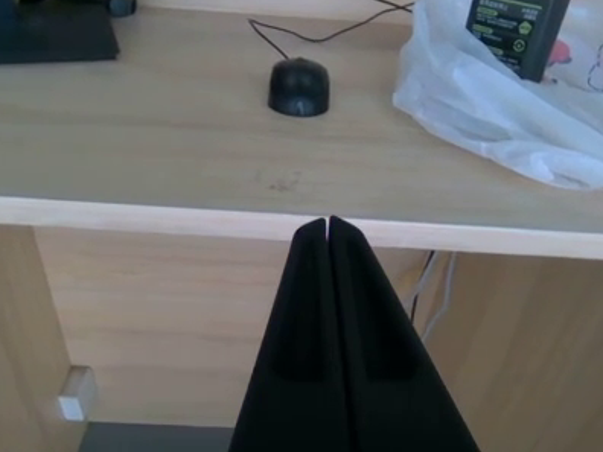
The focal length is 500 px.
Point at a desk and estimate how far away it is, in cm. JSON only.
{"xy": [34, 139], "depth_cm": 35.3}
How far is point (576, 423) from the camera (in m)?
0.526
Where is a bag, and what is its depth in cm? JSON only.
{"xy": [597, 108], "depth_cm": 29.9}
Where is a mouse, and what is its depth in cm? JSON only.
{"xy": [299, 87], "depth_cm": 40.5}
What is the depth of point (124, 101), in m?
0.413
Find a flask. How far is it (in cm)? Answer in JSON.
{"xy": [513, 15], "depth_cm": 37.0}
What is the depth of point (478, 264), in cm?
75.5
